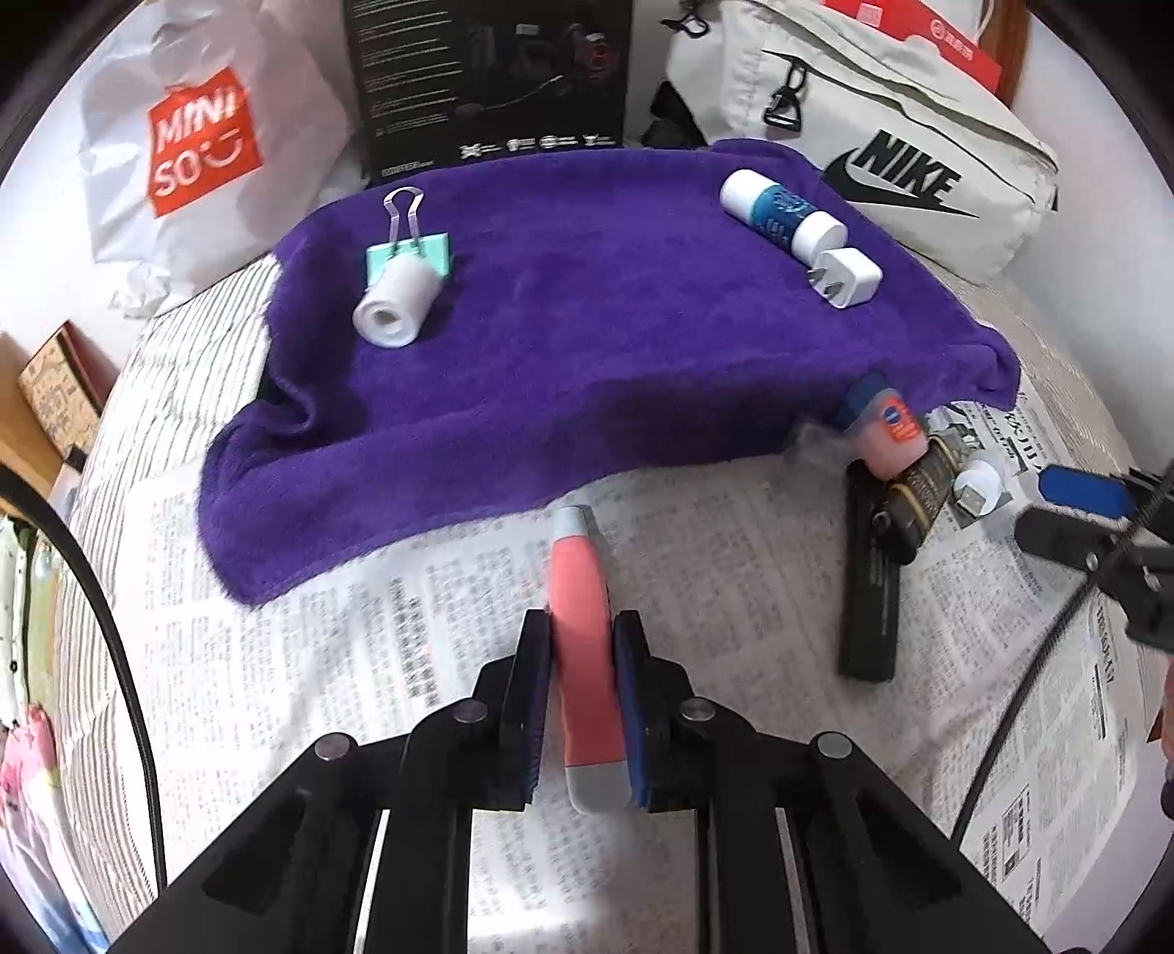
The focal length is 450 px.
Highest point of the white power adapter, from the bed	36 mm
